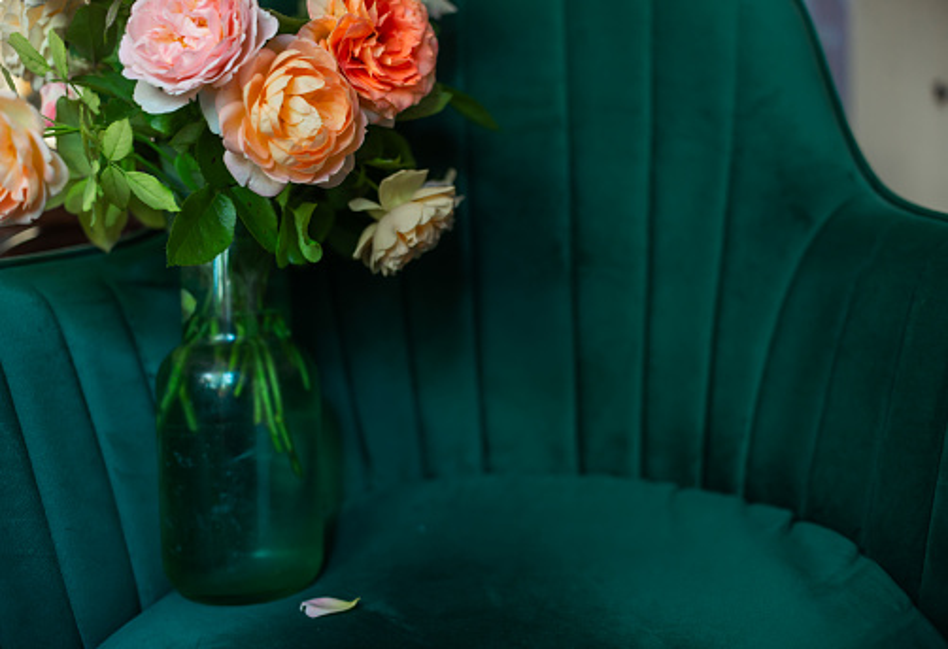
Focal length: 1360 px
The white rose @ (405, 219) — how long is it?
~0.07 meters
I want to know how far the glass bottle vase @ (237, 440) is from the green leaf @ (201, 229).
~0.14 meters
How far would I have to move to get from the peach rose @ (287, 119) to the white rose @ (405, 219) in a straight line?
~0.10 meters
What's the glass bottle vase @ (237, 440)'s width?
~0.09 meters
Verify: width of the green leaf @ (201, 229) > 0.049 meters? (yes/no)
no
Find the true width of the peach rose @ (287, 119).
~0.08 meters
